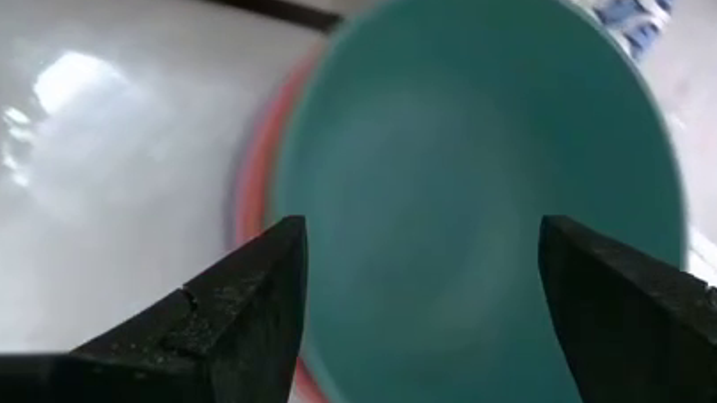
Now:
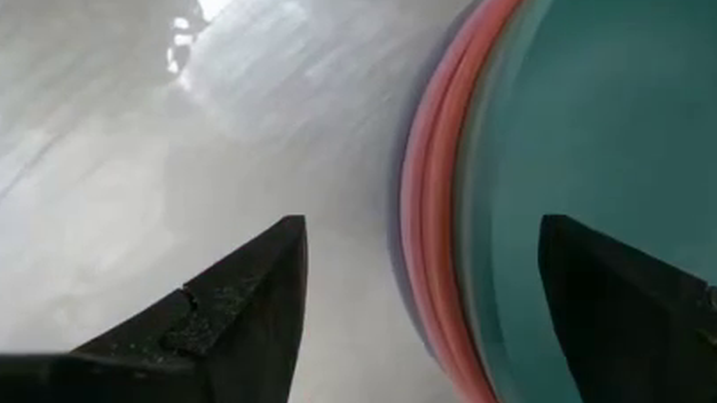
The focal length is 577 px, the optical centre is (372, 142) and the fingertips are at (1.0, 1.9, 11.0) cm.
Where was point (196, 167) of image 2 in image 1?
[47, 247]
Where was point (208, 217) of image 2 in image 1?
[68, 295]
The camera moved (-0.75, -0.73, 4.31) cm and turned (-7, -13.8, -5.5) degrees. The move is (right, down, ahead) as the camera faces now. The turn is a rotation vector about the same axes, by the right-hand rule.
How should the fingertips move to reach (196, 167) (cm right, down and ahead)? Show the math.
Same point in image 1: (47, 247)
Lens distortion: small
Corrected for the turn = (47, 247) rotated by (7, 13.8, 5.5) degrees = (209, 147)
Shift in y = 147 − 167 = -20 px
Pixels from centre = 147 − 142 = 5 px
Depth = (focal length × move down − pixels from centre × move ahead) ÷ shift = (577 × (-0.73) − 5 × 4.31) ÷ (-20) = (-421.21 − 21.55) ÷ (-20) = -442.76 ÷ (-20) = 22.1 cm
Right of the camera = (x − centre x) × depth ÷ focal length = (196 − 372) × 22.1 ÷ 577 = -6.7 cm
Down from the camera = (y − centre y) × depth ÷ focal length = (167 − 142) × 22.1 ÷ 577 = 1.0 cm
Offset = (right, down, depth) − fingertips = (-6.7, 1.0, 22.1) − (1.0, 1.9, 11.0) = (-7.7, -0.9, 11.1) cm
Between the fingers? no
